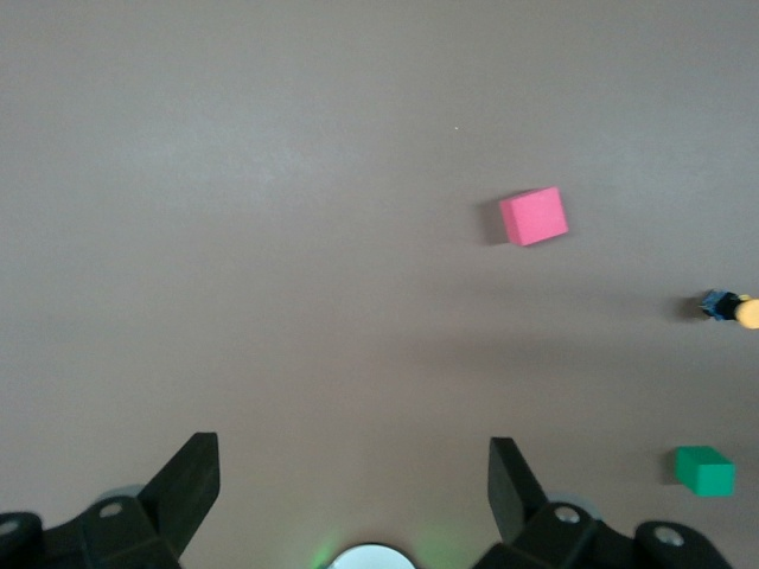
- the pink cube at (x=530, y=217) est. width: 2.9 in
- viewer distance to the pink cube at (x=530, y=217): 22.5 in
